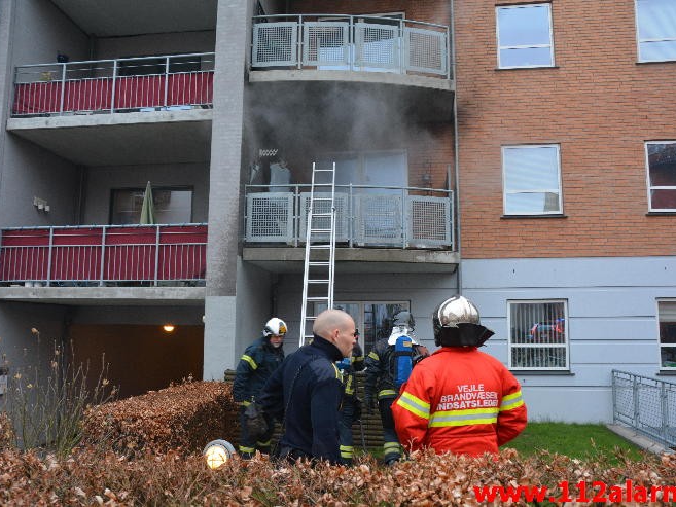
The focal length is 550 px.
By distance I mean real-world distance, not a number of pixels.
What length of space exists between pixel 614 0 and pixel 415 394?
11.3 metres

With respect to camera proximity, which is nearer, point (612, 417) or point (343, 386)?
point (343, 386)

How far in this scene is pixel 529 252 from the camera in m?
10.7

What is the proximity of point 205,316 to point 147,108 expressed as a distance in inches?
169

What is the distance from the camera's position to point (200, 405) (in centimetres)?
707

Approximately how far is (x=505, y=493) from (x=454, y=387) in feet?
2.45

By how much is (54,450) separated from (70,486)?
7.68ft

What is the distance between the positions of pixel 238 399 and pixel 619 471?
16.5 feet

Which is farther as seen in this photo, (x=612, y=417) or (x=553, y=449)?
(x=612, y=417)

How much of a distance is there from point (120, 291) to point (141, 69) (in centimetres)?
565

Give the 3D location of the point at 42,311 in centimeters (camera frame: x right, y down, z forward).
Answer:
(-617, 121, 1163)

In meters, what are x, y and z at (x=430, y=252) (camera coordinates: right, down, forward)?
(1.65, -0.02, 9.71)

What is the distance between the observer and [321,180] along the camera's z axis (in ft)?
37.6

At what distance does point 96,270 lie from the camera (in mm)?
10336

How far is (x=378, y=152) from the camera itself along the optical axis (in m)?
11.6

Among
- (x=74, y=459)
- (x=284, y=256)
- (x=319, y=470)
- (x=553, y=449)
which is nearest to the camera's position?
(x=319, y=470)

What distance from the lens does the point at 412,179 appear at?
11.3 metres

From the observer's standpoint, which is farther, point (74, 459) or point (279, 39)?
point (279, 39)

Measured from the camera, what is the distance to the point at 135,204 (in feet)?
41.6

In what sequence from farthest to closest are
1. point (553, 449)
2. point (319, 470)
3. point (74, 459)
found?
point (553, 449)
point (74, 459)
point (319, 470)

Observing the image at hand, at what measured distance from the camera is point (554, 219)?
1076cm

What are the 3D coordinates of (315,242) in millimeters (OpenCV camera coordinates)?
(-401, -202, 9789)

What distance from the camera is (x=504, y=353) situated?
34.4 feet
